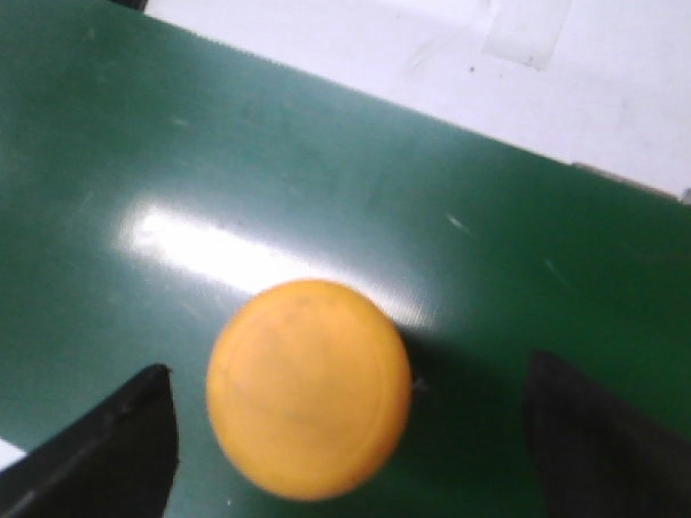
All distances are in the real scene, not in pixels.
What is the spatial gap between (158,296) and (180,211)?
2.9 cm

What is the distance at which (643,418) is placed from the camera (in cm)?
8.7

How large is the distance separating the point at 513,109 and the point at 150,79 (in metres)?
0.156

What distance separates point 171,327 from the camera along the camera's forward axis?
0.183 m

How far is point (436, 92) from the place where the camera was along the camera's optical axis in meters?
0.261

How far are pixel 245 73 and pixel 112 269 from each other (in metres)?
0.080

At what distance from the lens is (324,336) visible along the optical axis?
0.107m

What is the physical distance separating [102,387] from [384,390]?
0.117 meters

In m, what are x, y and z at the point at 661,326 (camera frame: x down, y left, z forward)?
(0.019, -0.092, 0.166)

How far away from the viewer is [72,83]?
0.202 m

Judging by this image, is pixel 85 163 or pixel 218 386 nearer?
pixel 218 386

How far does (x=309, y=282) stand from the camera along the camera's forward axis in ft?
0.371

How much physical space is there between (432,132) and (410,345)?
0.227 feet

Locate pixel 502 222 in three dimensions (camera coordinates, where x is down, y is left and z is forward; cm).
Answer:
(-1.1, -4.9, 17.6)

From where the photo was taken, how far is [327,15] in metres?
0.275

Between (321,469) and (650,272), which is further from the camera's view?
(650,272)

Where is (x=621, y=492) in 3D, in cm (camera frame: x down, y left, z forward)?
(3.3, -3.9, 8.0)

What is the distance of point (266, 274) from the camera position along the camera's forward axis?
0.183 metres

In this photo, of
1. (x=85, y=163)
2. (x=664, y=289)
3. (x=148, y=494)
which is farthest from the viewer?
(x=85, y=163)

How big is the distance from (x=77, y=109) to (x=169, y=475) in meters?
0.145

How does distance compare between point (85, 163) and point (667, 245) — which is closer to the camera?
point (667, 245)

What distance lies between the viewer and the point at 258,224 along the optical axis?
18.6 centimetres

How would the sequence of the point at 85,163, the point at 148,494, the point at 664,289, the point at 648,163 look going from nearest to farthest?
the point at 148,494 < the point at 664,289 < the point at 85,163 < the point at 648,163
